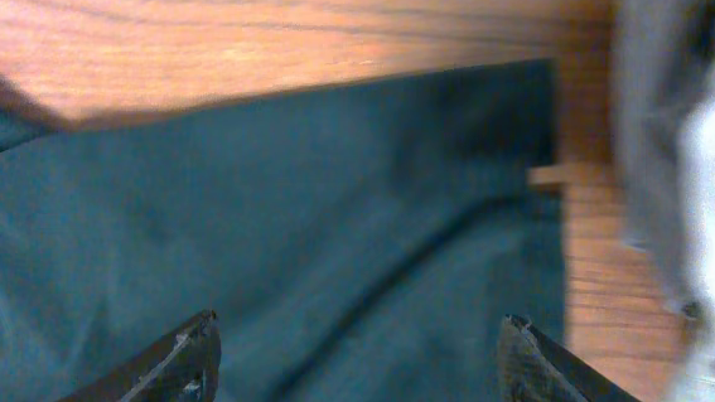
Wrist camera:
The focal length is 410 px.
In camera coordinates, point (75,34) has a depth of 21.6 centimeters.
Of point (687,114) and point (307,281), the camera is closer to point (687,114).
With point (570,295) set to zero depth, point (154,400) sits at -11.3 centimeters.
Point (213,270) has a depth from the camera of 20.6 centimeters.
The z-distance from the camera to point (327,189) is 19.4 centimeters.
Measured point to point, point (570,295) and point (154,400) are 16.8 centimeters apart.
